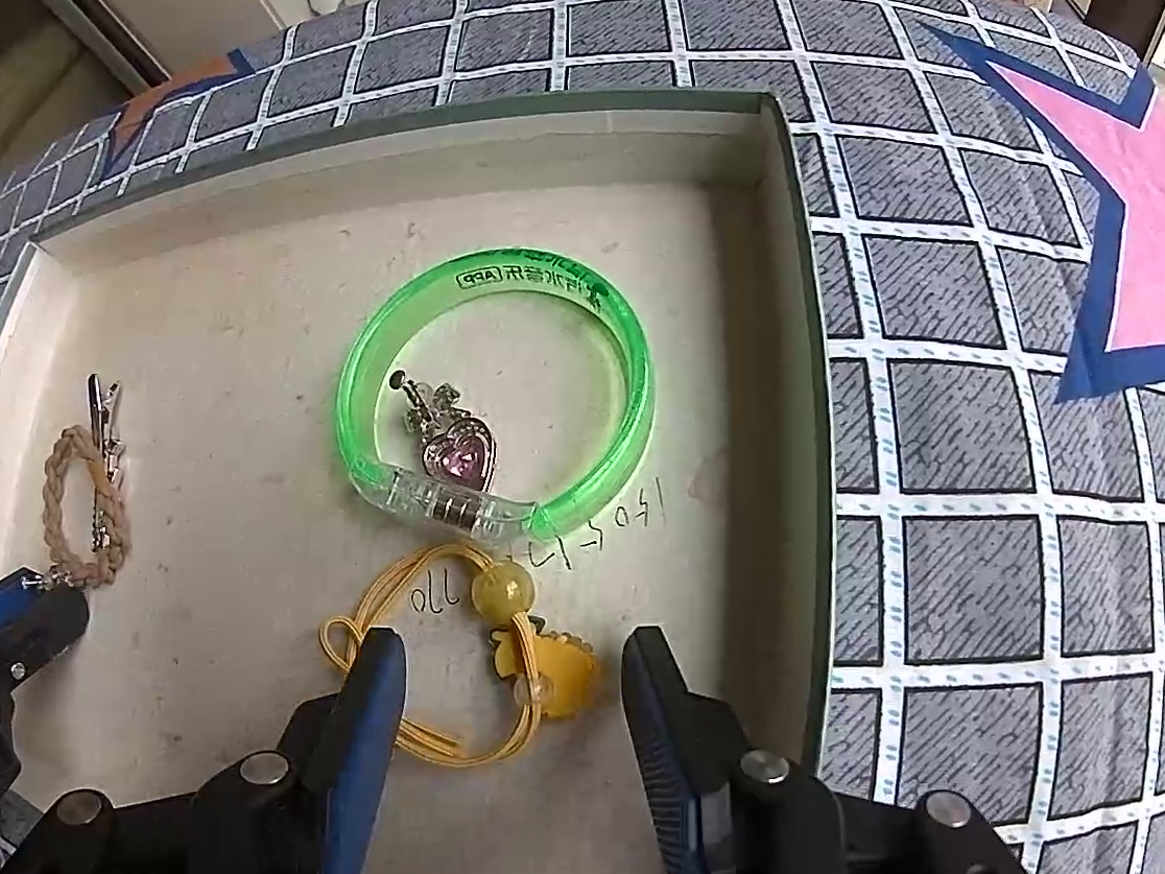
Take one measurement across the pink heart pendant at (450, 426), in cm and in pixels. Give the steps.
True span ≈ 1.5 cm
Opposite edges: (417, 440), (476, 416)
Apparent span = √((476 - 417)² + (440 - 416)²) = 64 px
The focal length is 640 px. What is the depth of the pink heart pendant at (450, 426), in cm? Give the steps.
Distance = focal length · true span / apparent span = 640 · 1.5 / 64 = 15.0 cm
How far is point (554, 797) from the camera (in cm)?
12.8
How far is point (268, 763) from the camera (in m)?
0.08
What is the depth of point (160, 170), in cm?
23.9
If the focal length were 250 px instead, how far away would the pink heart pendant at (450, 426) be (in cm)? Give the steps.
Distance = focal length · true span / apparent span = 250 · 1.5 / 64 = 5.9 cm
